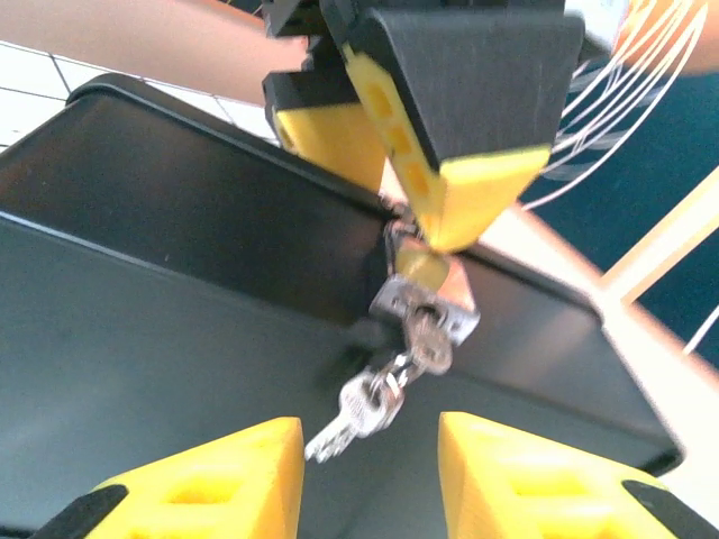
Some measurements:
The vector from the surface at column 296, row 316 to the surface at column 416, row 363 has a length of 3.2 centimetres.
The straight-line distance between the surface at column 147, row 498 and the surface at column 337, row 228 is 9.9 centimetres.
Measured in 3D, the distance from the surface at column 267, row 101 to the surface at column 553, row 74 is 12.3 centimetres.
